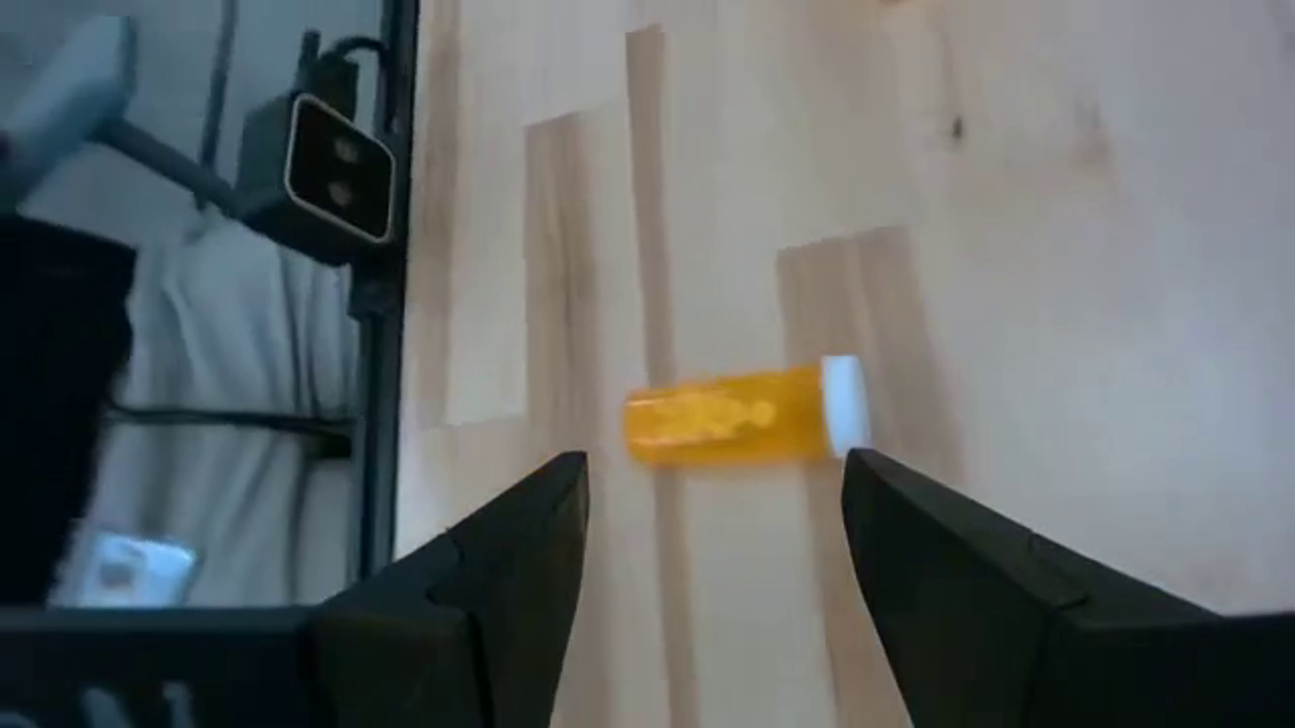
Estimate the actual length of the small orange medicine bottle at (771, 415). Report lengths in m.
0.067 m

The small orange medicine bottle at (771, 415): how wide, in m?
0.023 m

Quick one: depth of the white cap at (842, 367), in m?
0.168 m

